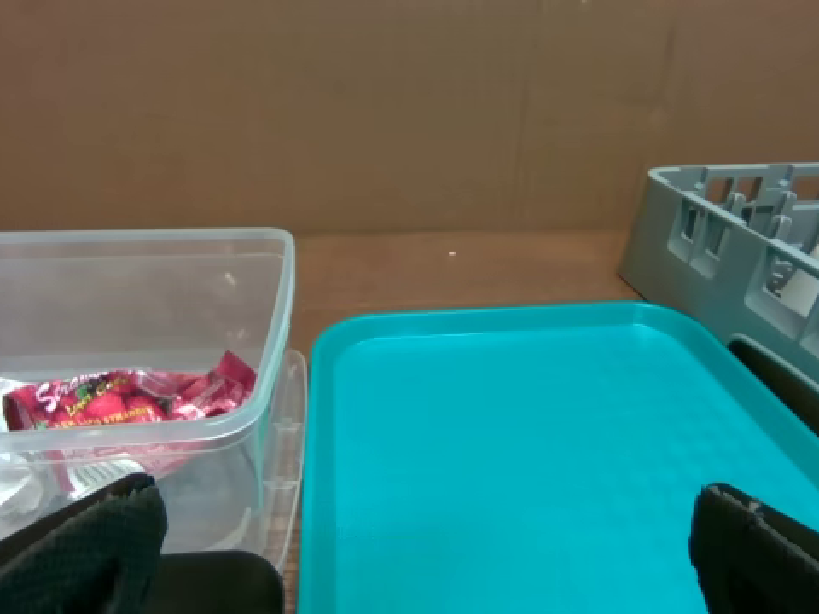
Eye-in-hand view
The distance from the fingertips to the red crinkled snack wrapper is 0.26m.
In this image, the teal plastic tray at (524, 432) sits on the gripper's right.
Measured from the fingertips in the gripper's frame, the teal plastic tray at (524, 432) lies 0.06m to the right, 0.15m down and 0.21m forward.
